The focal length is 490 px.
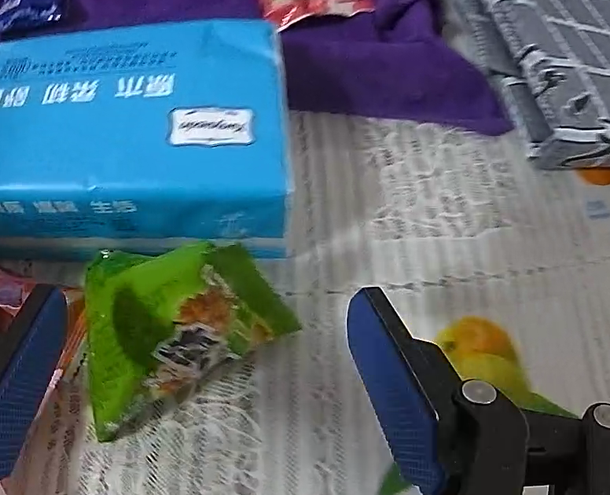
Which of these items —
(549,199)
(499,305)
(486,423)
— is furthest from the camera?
(549,199)

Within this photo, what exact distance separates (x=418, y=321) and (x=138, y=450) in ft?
0.37

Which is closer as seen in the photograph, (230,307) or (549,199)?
(230,307)

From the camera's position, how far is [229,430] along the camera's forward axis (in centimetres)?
15.9

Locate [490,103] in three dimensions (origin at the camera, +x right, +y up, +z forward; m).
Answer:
(0.096, 0.068, 0.224)

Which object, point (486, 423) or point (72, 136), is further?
point (72, 136)

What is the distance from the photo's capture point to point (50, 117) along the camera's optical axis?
0.15m

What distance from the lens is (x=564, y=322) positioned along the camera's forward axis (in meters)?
0.18

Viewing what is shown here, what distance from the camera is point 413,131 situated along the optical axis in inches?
8.91

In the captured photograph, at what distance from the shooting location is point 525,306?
187mm

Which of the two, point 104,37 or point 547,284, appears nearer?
point 104,37

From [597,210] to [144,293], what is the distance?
210mm

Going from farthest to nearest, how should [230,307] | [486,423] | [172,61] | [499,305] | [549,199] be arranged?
[549,199], [499,305], [172,61], [230,307], [486,423]

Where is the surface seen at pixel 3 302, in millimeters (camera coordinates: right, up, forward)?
(-106, -24, 150)

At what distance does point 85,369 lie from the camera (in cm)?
16.3

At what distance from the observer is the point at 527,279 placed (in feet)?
0.63

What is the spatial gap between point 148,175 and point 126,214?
0.02 metres

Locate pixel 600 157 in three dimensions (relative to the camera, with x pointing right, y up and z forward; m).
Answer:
(0.145, 0.035, 0.200)

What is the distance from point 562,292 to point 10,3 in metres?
0.36

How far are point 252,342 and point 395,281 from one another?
2.72 inches

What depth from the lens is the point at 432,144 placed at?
223mm

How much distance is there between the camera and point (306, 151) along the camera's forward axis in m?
0.22

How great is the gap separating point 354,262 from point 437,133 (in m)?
0.08
